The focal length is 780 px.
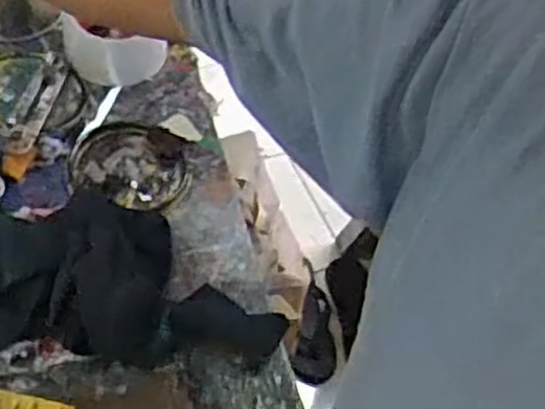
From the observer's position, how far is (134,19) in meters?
0.444

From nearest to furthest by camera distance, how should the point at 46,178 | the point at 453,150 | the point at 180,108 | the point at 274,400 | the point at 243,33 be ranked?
the point at 453,150 < the point at 243,33 < the point at 274,400 < the point at 46,178 < the point at 180,108

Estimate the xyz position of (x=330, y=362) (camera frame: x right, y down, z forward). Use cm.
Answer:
(11.1, 30.7, 151.7)

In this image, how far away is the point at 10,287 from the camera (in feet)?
1.809

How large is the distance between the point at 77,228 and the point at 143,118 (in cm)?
15.8

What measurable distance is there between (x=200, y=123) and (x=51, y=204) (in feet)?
0.505

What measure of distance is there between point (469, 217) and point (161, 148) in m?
0.428

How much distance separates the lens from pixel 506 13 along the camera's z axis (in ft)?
0.873

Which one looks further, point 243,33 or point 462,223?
point 243,33

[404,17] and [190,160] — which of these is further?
[190,160]

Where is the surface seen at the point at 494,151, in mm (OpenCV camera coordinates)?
(76, -18, 275)

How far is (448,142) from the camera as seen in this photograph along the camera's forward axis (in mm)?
296

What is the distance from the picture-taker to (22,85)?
2.241 ft

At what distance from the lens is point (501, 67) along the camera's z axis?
270mm

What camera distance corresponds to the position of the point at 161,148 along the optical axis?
680 mm

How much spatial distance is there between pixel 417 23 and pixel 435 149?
0.048 metres

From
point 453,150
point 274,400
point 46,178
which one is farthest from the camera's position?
point 46,178

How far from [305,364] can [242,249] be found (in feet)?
3.013

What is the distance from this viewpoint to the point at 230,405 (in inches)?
22.17

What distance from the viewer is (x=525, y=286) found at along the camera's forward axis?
27.0 cm

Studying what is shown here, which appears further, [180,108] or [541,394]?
[180,108]

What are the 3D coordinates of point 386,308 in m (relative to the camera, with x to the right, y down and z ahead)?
(0.052, 0.047, 0.358)

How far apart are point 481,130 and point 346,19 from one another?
0.086 meters
